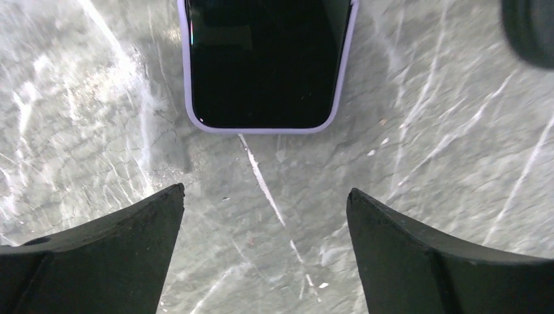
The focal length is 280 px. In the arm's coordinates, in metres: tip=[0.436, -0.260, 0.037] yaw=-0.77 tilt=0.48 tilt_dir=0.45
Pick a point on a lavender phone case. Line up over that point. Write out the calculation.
Lavender phone case: pixel (187, 86)
Spot straight below the gripper: (259, 172)
Gap right in the image ≈ -0.035 m
Gap up in the image ≈ 0.054 m
Image right, in the arm's axes = (cos(yaw), sin(yaw)) = (cos(-0.77), sin(-0.77)) = (0.718, -0.696)
Image up, in the arm's axes = (-sin(yaw), cos(yaw)) = (0.696, 0.718)
Move = gap right × image right + gap up × image up = -0.035 × (0.718, -0.696) + 0.054 × (0.696, 0.718) = (0.012, 0.063) m
New position = tip + move = (0.436, -0.260) + (0.012, 0.063) = (0.448, -0.197) m
Distance to move = √(0.012² + 0.063²) = 0.064 m
Already lined up (within 0.02 m)? 0.064 ≥ 0.02, so no
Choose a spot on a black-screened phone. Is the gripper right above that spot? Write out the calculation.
Black-screened phone: pixel (264, 59)
Spot straight below the gripper: (259, 172)
Gap right in the image ≈ 0.001 m
Gap up in the image ≈ 0.065 m
Image right, in the arm's axes = (cos(yaw), sin(yaw)) = (cos(-0.77), sin(-0.77)) = (0.718, -0.696)
Image up, in the arm's axes = (-sin(yaw), cos(yaw)) = (0.696, 0.718)
Move = gap right × image right + gap up × image up = 0.001 × (0.718, -0.696) + 0.065 × (0.696, 0.718) = (0.046, 0.046) m
New position = tip + move = (0.436, -0.260) + (0.046, 0.046) = (0.482, -0.214) m
Distance to move = √(0.046² + 0.046²) = 0.065 m
Lined up (within 0.02 m)? 0.065 ≥ 0.02, so no
